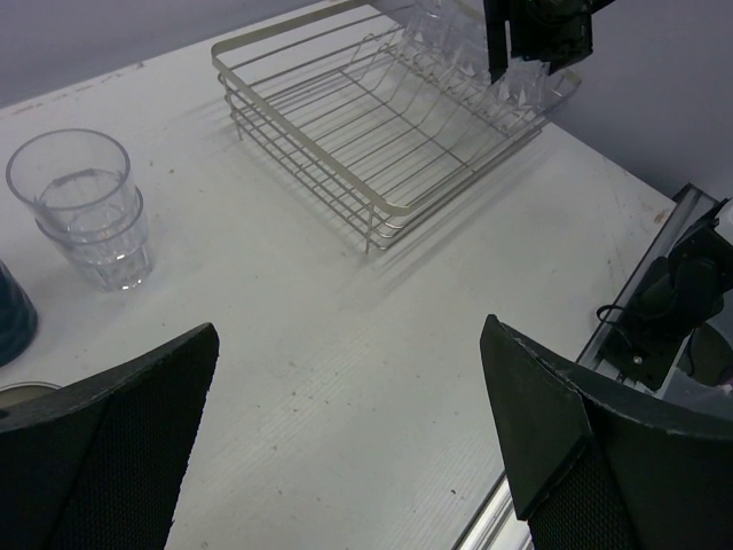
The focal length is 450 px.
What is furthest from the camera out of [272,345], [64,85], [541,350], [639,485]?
[64,85]

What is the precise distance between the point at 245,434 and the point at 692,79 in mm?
736

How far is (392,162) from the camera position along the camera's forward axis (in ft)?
1.993

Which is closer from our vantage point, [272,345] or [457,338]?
[272,345]

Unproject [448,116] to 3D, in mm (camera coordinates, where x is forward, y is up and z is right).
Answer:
(687, 250, 115)

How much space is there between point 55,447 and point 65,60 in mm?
703

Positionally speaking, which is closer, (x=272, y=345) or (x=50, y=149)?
(x=50, y=149)

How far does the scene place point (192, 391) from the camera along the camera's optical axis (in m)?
0.129

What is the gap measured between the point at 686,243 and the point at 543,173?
0.260 meters

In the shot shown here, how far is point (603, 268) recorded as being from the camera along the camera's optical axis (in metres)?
0.574

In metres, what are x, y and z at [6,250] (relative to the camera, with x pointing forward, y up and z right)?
(0.438, 0.028, -0.365)

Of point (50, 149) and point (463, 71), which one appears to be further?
point (463, 71)

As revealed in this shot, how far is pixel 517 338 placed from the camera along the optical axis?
124 millimetres

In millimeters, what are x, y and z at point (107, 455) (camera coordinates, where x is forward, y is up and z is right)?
(90, -36, -55)

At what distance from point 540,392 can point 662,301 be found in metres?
0.468

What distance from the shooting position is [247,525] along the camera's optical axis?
0.349m

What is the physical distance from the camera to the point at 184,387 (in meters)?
0.124

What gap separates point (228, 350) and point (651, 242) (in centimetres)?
57.3

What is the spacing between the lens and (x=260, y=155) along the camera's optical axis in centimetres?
57.1

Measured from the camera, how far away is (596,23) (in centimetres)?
65.9

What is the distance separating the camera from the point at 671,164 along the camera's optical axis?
2.280 ft

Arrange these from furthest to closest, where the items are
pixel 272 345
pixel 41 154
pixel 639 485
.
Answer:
pixel 272 345, pixel 41 154, pixel 639 485

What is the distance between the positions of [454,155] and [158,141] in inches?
15.47
